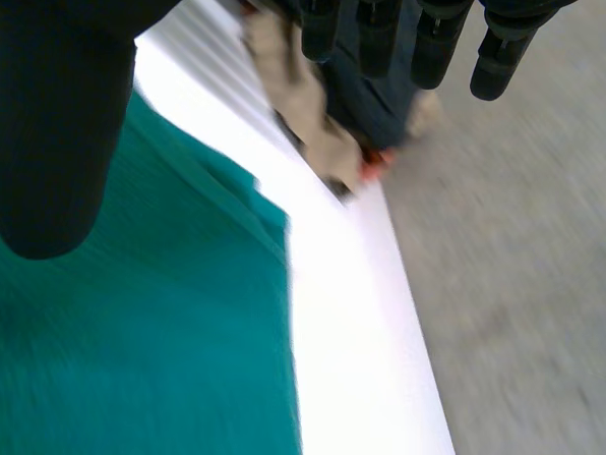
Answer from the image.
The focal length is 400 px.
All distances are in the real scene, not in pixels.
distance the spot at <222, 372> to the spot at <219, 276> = 5.1 centimeters
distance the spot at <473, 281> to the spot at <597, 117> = 30.4 centimeters
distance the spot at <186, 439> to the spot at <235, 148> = 19.3 centimeters
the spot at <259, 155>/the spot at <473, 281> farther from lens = The spot at <473, 281>
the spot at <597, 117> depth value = 58.6 centimeters
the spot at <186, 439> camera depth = 17.3 centimeters
